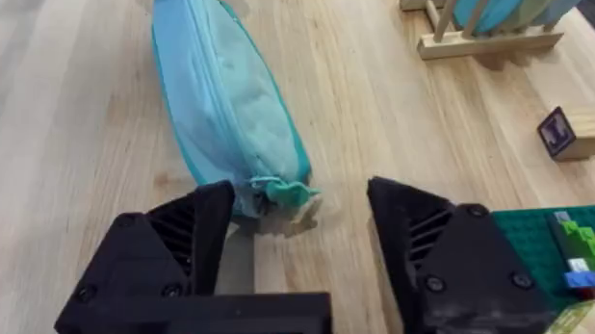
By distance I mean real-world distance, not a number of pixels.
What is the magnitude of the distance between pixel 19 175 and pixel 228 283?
188 mm

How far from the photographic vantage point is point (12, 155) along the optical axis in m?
0.280

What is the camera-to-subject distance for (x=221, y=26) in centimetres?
22.5

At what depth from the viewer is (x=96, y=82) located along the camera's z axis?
12.45 inches

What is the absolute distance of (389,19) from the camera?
13.60 inches

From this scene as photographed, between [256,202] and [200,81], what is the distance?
7.9 centimetres

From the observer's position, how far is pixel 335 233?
0.240 m

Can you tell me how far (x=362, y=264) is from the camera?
0.753ft

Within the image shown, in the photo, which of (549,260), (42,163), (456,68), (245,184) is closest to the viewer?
(245,184)

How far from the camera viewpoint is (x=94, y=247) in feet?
0.791

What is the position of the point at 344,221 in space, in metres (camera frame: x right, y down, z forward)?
(0.032, 0.038, 0.244)

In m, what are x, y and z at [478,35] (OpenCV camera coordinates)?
(0.159, -0.116, 0.305)

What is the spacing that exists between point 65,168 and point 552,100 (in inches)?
15.53

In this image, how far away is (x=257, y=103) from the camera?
0.713ft

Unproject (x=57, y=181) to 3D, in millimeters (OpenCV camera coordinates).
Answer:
(-182, 11, 268)

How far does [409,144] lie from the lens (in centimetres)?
27.3

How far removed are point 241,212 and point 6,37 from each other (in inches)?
12.68

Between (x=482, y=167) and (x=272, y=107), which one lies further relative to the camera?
(x=482, y=167)

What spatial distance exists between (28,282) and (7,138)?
131 mm

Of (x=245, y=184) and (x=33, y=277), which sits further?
(x=33, y=277)

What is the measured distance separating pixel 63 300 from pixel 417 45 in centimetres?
33.9

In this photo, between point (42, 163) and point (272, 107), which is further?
point (42, 163)

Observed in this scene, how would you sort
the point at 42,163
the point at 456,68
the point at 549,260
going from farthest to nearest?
the point at 456,68 → the point at 42,163 → the point at 549,260
